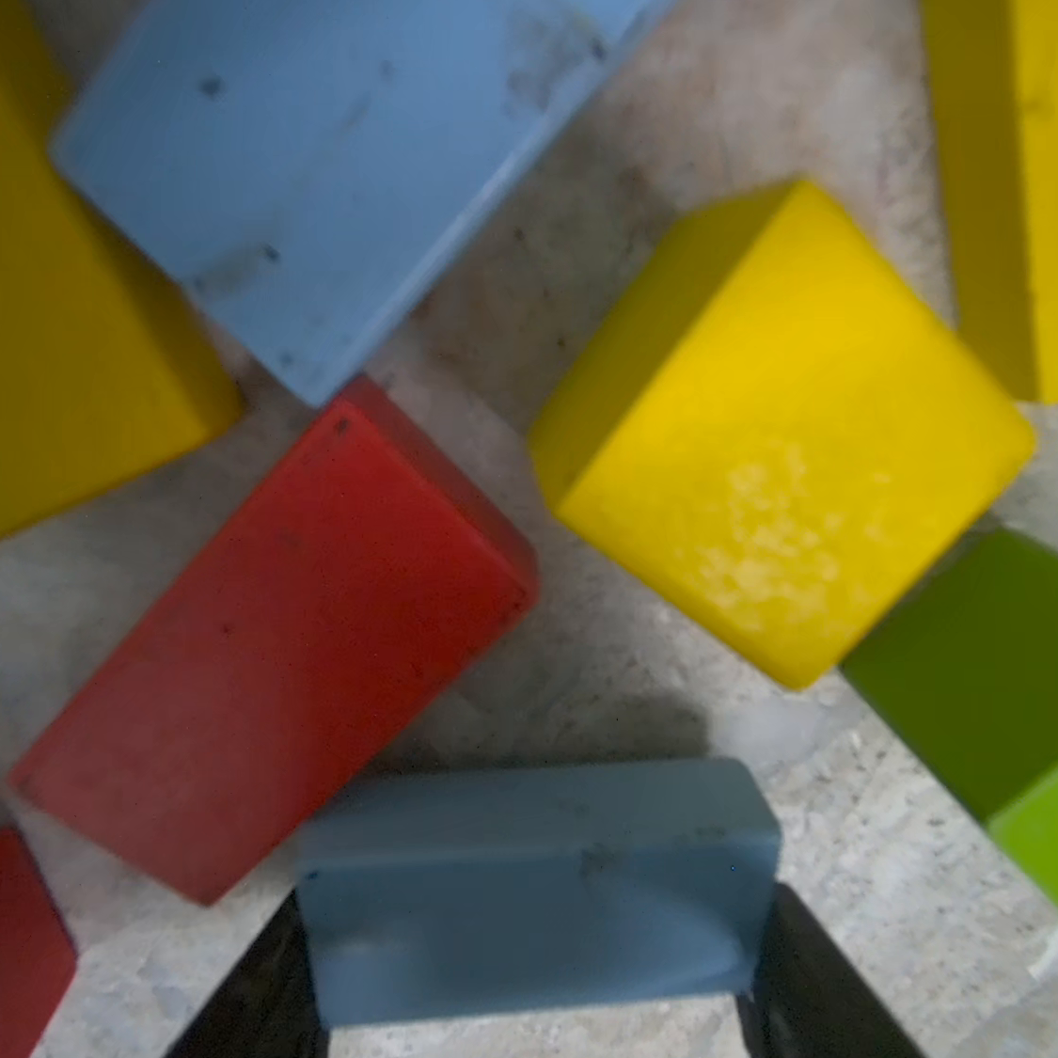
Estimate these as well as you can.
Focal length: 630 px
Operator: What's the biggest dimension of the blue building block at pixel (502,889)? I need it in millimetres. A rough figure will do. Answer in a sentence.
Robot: The real-world length of the blue building block at pixel (502,889) comes to approximately 60 mm.
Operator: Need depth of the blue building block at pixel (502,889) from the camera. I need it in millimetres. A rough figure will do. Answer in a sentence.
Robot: The camera sees the blue building block at pixel (502,889) at a depth of 79 mm.
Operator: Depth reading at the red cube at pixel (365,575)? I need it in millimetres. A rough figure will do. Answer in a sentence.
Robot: Seen from the camera, the red cube at pixel (365,575) lies at a depth of 69 mm.
